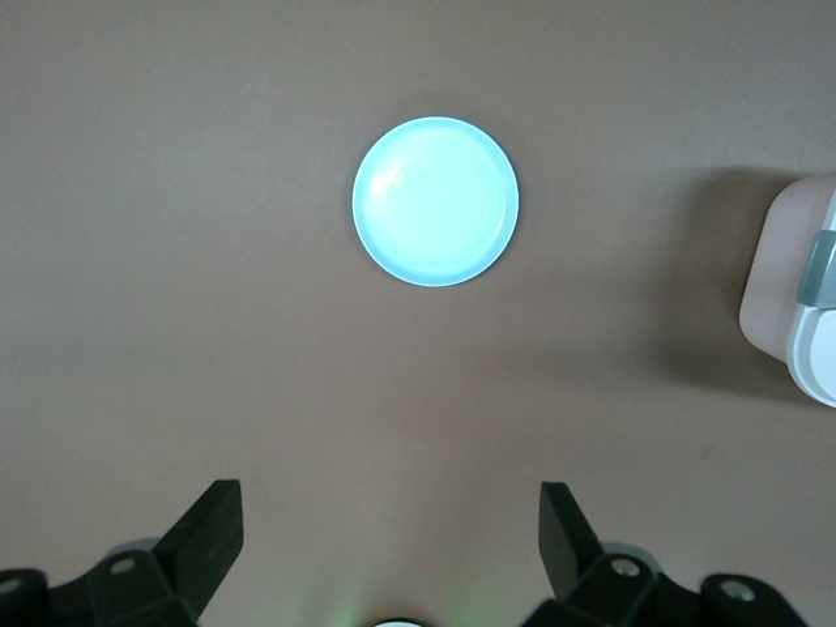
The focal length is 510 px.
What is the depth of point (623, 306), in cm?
59.2
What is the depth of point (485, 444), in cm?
63.6
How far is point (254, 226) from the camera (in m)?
0.595
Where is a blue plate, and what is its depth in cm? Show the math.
Position in the image: (436, 195)
Opposite edges: (435, 118), (435, 285)
Apparent span = 285 - 118 = 167 px
Actual span ≈ 18.3 cm
Distance from the camera = focal length × actual span / apparent span = 510 × 18.3 / 167 = 55.9 cm
